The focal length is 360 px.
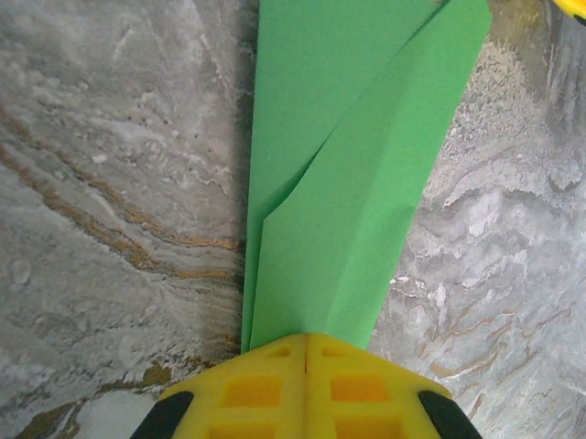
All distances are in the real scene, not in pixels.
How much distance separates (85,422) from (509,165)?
15.7 cm

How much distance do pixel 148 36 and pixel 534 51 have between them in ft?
0.476

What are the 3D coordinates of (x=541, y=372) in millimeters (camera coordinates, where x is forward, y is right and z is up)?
(201, 138, -87)

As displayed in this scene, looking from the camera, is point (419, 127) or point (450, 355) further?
point (450, 355)

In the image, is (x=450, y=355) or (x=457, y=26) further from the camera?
(x=450, y=355)

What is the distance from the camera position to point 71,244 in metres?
0.061

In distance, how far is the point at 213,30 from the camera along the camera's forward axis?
6.8cm

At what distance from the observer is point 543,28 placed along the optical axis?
140mm

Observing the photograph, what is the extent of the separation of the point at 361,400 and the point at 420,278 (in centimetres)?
5.8

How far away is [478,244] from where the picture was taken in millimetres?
138

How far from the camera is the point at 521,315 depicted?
0.172 meters

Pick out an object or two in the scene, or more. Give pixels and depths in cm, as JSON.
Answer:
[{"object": "creased bright green paper sheet", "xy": [357, 183], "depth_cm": 10.3}]

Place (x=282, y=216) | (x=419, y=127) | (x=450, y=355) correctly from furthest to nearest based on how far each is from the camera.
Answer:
(x=450, y=355) > (x=419, y=127) > (x=282, y=216)

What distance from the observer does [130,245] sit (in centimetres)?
6.6

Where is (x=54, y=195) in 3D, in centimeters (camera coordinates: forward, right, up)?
(5.8, -4.0, 0.4)

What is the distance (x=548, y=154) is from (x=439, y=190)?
0.080m

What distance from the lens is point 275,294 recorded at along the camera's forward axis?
89 mm

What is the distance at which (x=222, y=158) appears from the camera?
2.90 inches
